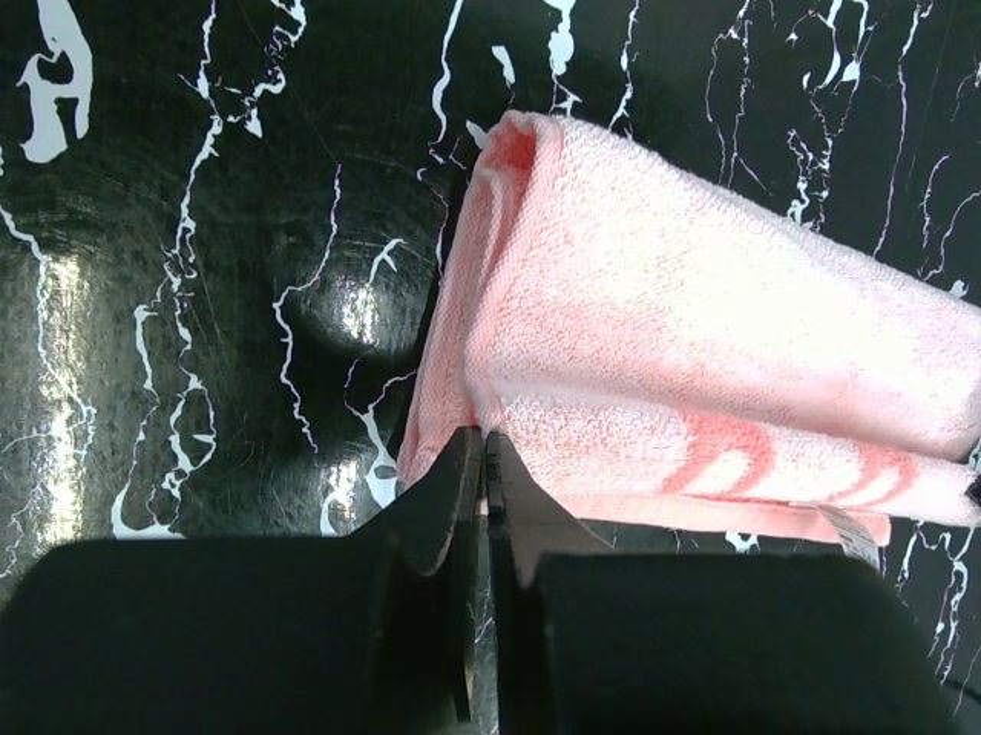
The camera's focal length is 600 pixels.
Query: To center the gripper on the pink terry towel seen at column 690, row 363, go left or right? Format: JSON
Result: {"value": "right"}
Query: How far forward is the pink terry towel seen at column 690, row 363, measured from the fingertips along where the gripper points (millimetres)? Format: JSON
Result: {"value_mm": 46}
